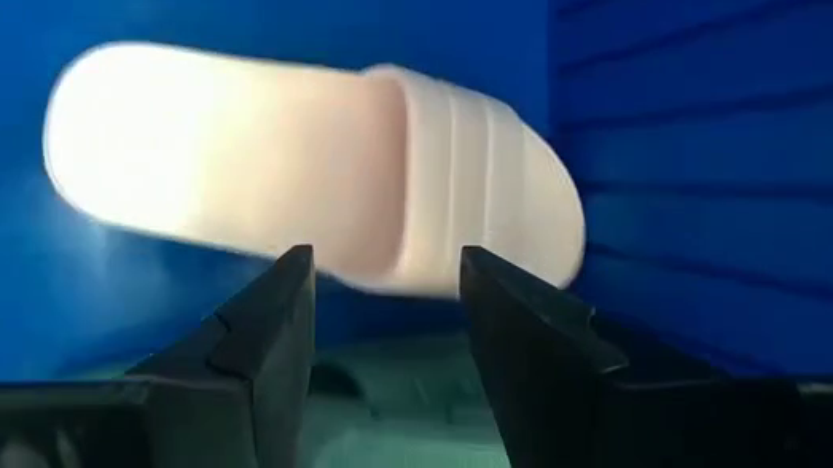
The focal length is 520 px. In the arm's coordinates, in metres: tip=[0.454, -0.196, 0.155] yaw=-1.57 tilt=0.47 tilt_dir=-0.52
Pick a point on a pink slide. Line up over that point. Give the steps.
Pink slide: at (320, 156)
Going straight down, the gripper lands at: (308, 233)
Offset right in the image ≈ 0.005 m
Offset up in the image ≈ 0.032 m
Image right, in the arm's axes = (cos(yaw), sin(yaw)) = (cos(-1.57), sin(-1.57)) = (0.001, -1.000)
Image up, in the arm's axes = (-sin(yaw), cos(yaw)) = (1.000, 0.001)
Move = offset right · image right + offset up · image up = 0.005 · (0.001, -1.000) + 0.032 · (1.000, 0.001) = (0.032, -0.005) m
New position = tip + move = (0.454, -0.196) + (0.032, -0.005) = (0.486, -0.201) m
Distance to move = √(0.032² + (-0.005)²) = 0.032 m
Lined up before the move (within 0.02 m)? 0.032 ≥ 0.02, so no
